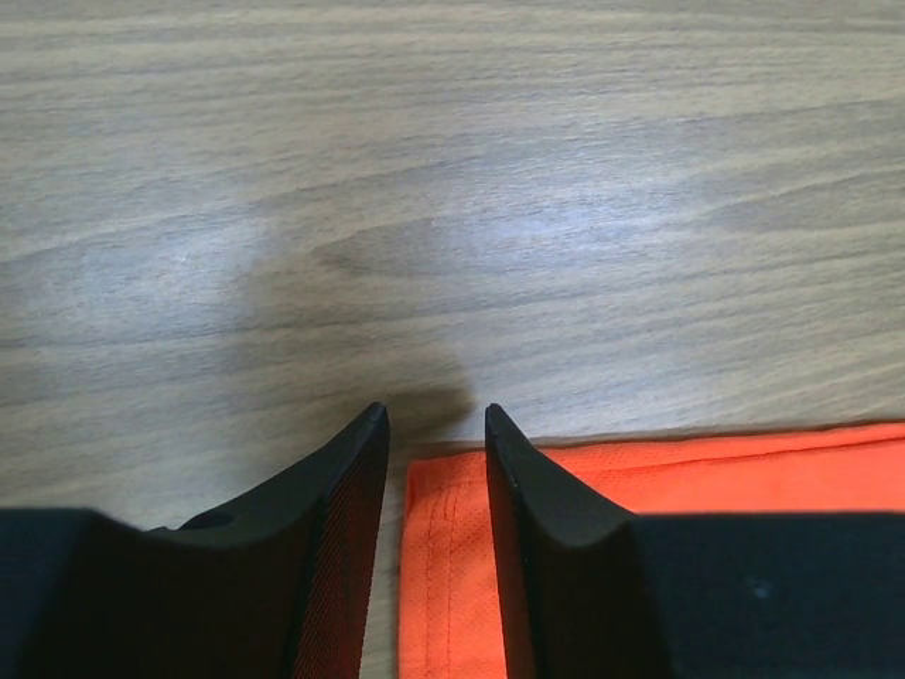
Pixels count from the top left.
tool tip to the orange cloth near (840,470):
15.0 cm
